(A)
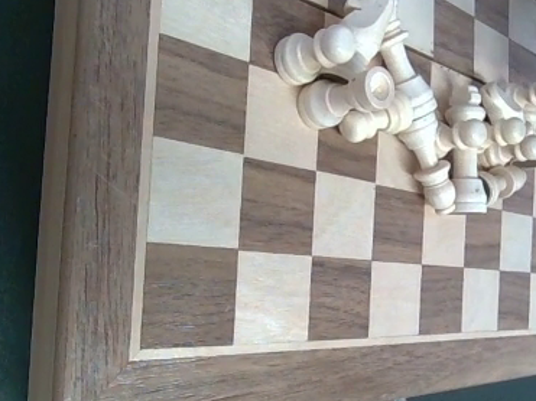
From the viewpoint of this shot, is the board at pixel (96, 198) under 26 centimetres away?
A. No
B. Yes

B

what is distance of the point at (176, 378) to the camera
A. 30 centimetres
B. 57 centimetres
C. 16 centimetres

C

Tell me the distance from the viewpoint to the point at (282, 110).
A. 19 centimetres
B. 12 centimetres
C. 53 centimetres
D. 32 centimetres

A

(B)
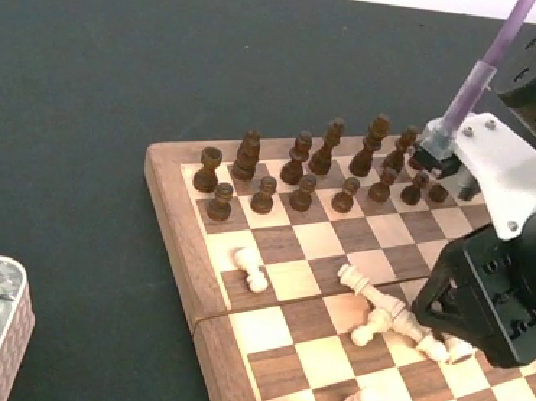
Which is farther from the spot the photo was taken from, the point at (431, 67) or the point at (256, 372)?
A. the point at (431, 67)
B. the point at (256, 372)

A

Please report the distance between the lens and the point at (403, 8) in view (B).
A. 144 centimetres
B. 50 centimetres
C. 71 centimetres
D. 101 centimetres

C

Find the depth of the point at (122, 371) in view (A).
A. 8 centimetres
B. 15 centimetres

B

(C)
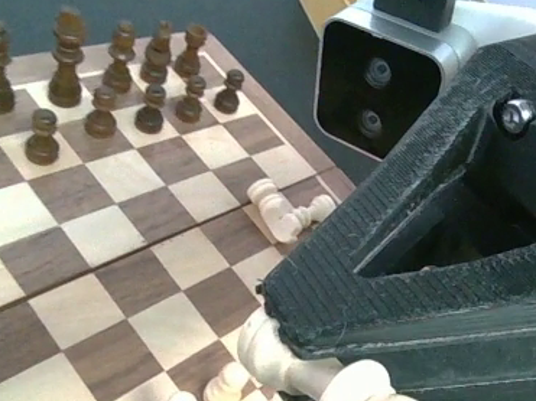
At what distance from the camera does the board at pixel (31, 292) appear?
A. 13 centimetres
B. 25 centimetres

B

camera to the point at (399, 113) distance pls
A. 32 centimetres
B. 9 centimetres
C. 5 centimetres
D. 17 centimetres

D

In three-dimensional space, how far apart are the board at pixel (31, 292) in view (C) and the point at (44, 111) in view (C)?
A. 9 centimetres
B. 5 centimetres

A

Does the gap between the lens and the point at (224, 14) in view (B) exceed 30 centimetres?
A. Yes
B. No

A

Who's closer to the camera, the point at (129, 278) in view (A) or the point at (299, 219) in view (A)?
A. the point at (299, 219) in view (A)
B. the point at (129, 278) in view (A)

B

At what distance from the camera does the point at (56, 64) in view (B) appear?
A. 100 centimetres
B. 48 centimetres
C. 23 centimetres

B

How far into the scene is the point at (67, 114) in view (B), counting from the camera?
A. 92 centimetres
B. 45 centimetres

B

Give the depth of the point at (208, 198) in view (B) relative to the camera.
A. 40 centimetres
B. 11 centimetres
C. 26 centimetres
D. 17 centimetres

A

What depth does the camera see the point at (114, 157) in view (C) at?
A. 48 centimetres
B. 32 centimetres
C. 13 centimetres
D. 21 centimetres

B

